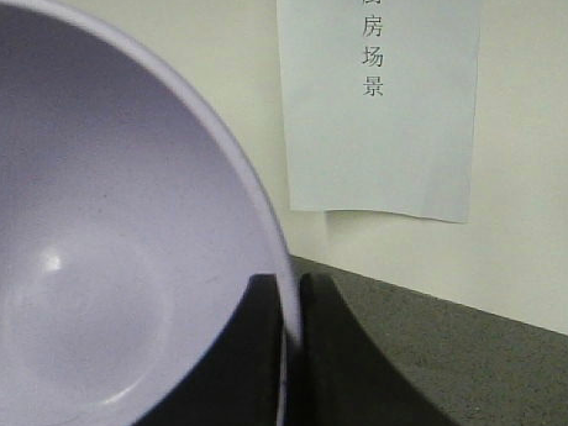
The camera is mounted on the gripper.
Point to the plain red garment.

not in frame

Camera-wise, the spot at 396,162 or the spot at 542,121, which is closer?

the spot at 542,121

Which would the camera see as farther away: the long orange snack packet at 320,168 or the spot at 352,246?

not in view

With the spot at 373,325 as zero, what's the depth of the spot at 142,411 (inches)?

approx. -22.1 inches

